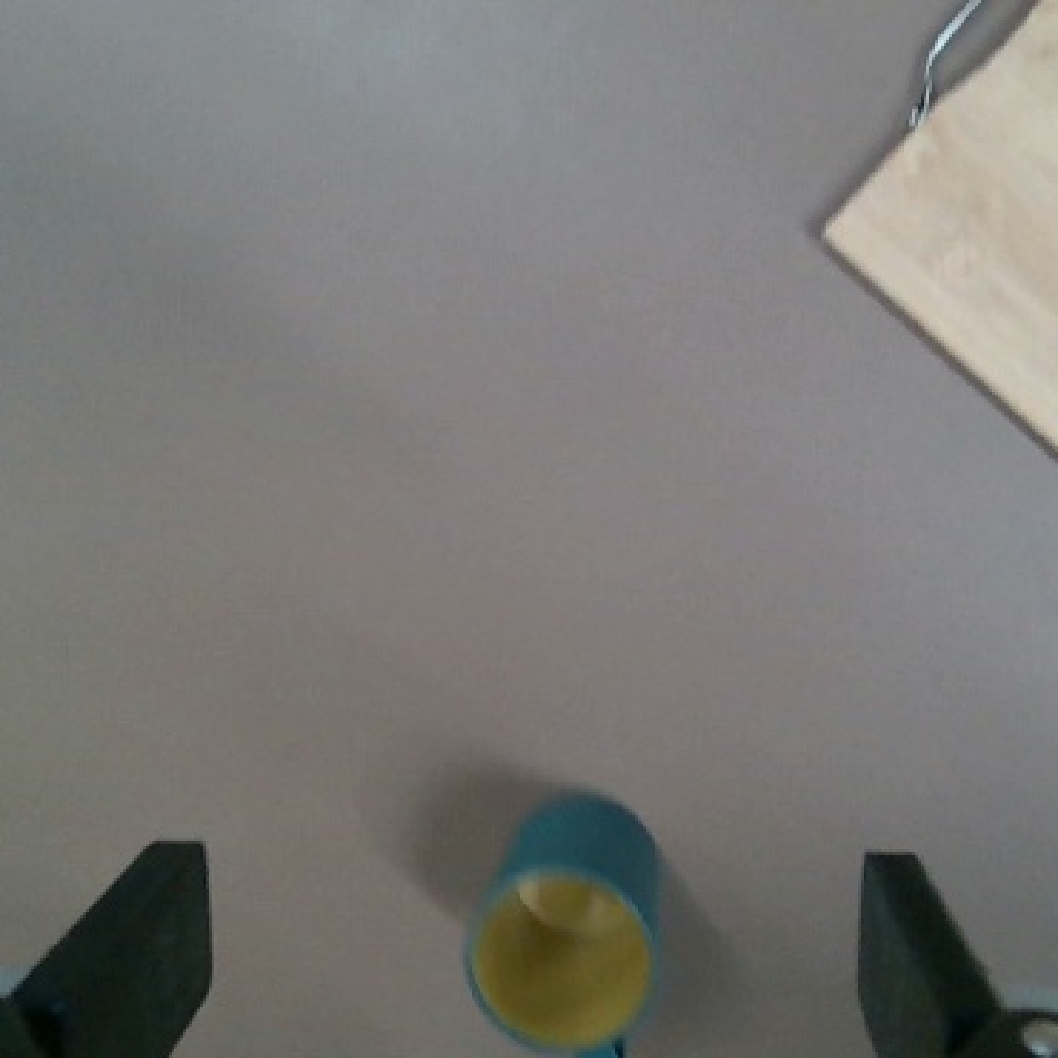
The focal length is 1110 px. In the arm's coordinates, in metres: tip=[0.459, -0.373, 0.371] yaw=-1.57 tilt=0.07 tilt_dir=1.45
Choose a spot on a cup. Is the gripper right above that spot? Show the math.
Cup: at (567, 922)
Going straight down, the gripper lands at: (640, 558)
Error right in the image ≈ -0.038 m
Error up in the image ≈ -0.183 m
Image right, in the arm's axes = (cos(yaw), sin(yaw)) = (cos(-1.57), sin(-1.57)) = (0.001, -1.000)
Image up, in the arm's axes = (-sin(yaw), cos(yaw)) = (1.000, 0.001)
Move = error right * image right + error up * image up = -0.038 * (0.001, -1.000) + (-0.183) * (1.000, 0.001) = (-0.183, 0.038) m
New position = tip + move = (0.459, -0.373) + (-0.183, 0.038) = (0.276, -0.335) m
Length of the move = sqrt((-0.183)^2 + 0.038^2) = 0.187 m
Lined up (within 0.02 m)? 0.187 >= 0.02, so no
